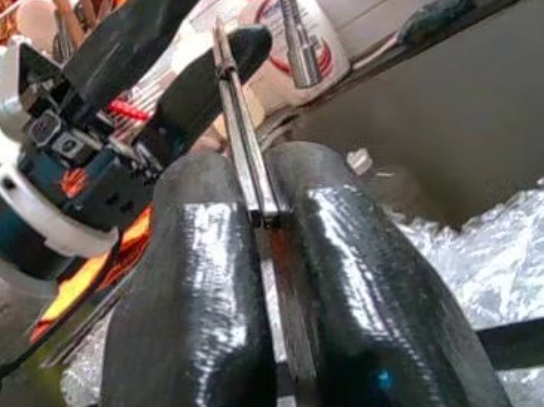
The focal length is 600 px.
What distance is the point at (537, 34) from the camera at?
approximately 51.9cm
Quick one: depth of the point at (454, 119)?
approximately 59.3cm
Find the depth of the point at (152, 248).
approximately 6.8cm
What's the depth to the point at (240, 287)?
approximately 6.2cm
The point at (537, 34) from the point at (240, 287), distance?
approximately 52.9cm
depth of the point at (5, 275)
approximately 23.2cm
Compute the depth of the point at (391, 199) in camera coordinates.
approximately 60.8cm
